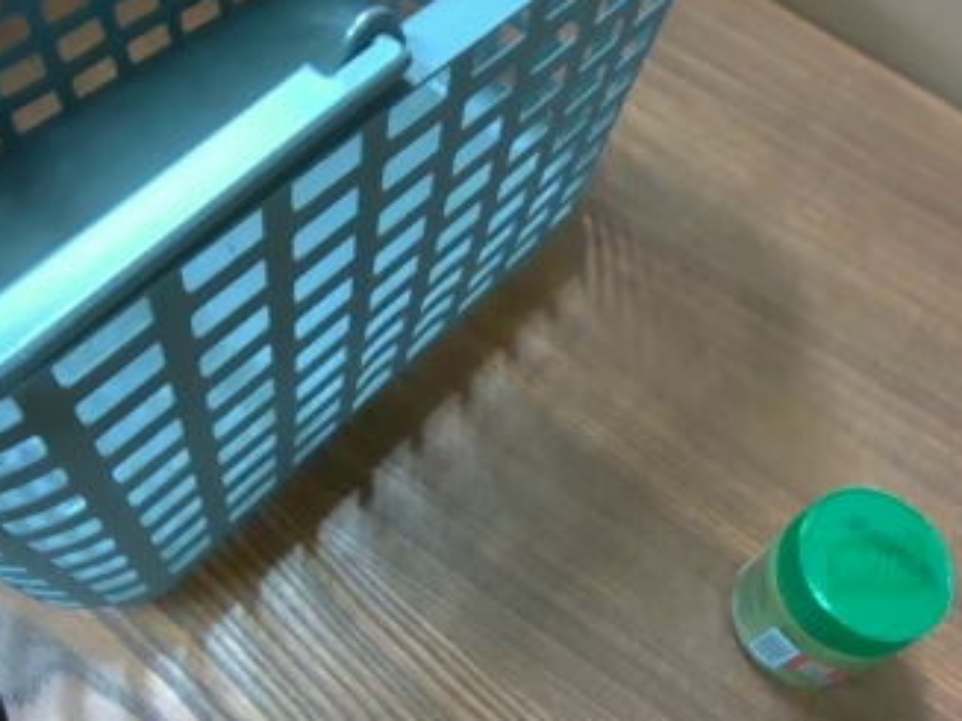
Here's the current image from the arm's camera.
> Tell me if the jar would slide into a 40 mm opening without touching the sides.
no
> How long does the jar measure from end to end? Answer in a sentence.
At full length, the jar measures close to 99 mm.
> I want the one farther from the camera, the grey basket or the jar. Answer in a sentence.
Of the grey basket and the jar, the one sitting further away is the grey basket.
